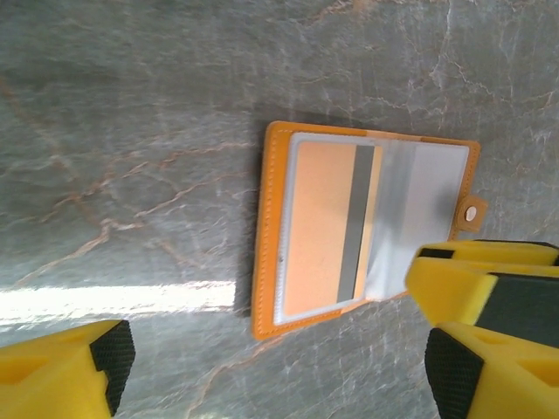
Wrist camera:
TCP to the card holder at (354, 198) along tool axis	0.093m.
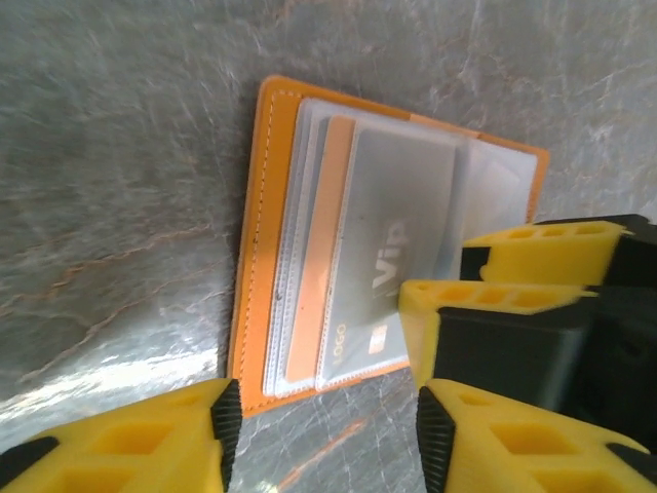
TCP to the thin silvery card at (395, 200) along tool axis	0.065m.
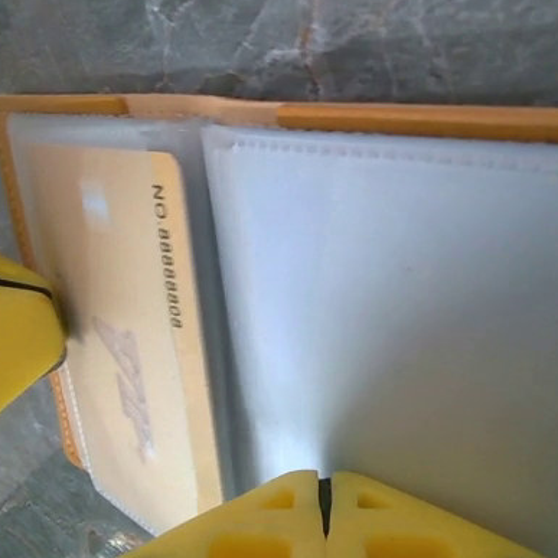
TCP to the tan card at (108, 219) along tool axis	0.029m.
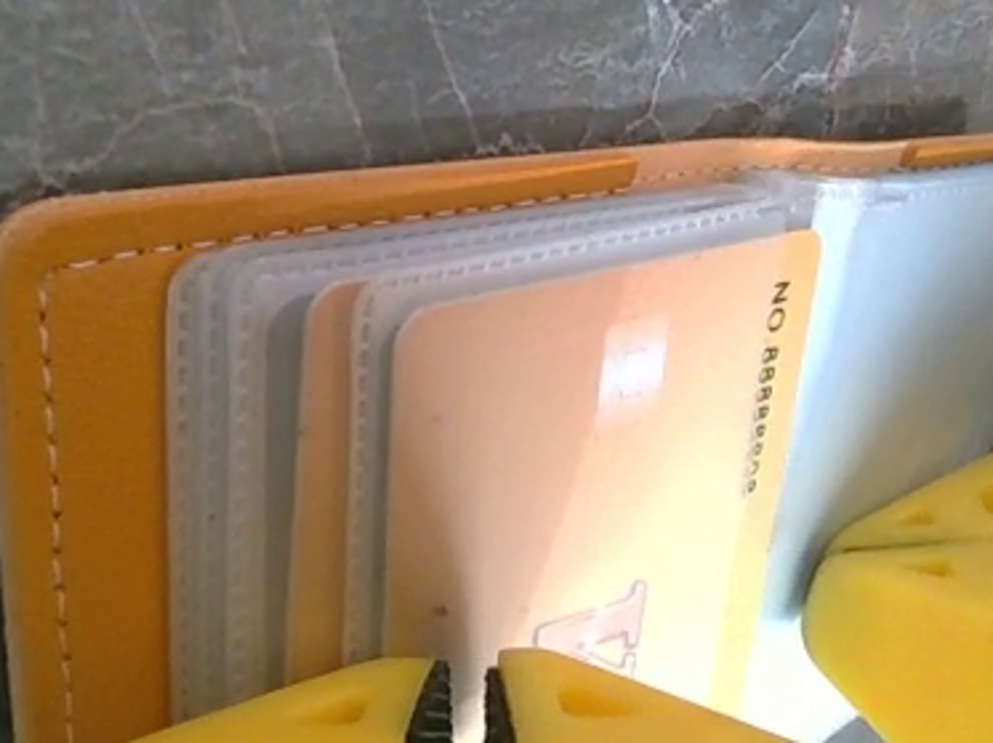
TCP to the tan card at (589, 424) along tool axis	0.012m.
